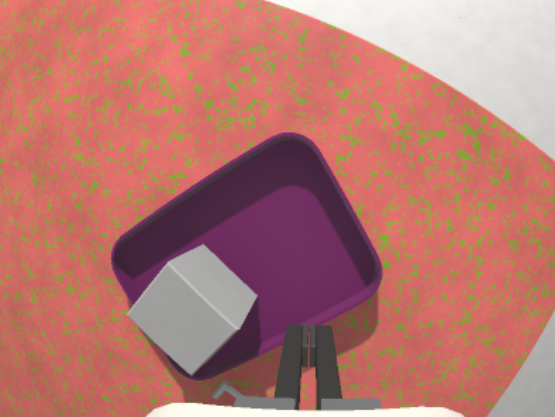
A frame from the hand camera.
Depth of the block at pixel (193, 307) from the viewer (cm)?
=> About 17.5 cm
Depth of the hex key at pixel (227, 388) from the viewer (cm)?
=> About 24.1 cm
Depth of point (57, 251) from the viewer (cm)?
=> About 25.8 cm
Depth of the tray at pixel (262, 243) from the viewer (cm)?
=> About 23.5 cm
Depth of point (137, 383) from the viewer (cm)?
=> About 25.7 cm
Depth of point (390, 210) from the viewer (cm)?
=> About 22.8 cm
